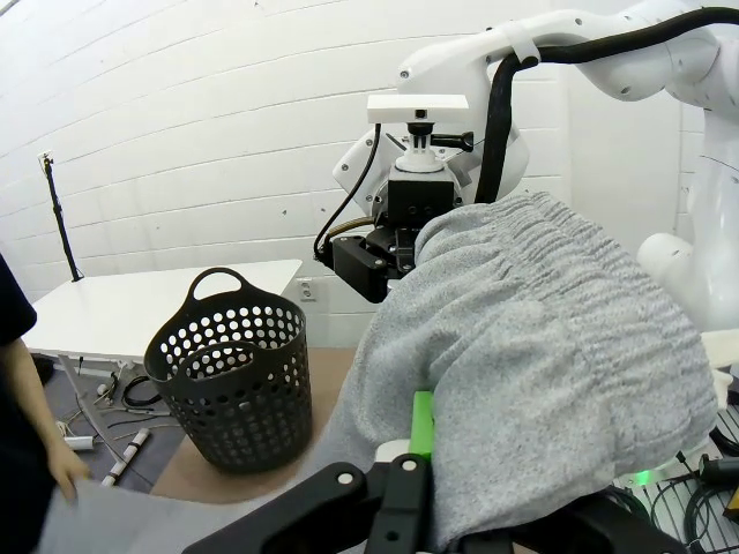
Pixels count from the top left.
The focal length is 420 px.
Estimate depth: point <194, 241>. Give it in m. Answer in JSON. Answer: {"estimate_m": 1.93}
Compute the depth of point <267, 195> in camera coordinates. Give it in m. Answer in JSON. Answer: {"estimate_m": 1.81}
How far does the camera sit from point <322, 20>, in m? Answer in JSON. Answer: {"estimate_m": 1.54}
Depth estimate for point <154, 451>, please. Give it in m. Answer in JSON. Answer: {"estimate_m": 1.78}
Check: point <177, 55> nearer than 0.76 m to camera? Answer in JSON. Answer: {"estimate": false}
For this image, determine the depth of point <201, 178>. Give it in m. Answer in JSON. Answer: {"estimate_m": 1.81}
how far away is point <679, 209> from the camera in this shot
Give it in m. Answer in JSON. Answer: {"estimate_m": 1.58}
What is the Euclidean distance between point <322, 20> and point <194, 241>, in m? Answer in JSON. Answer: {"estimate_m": 1.20}
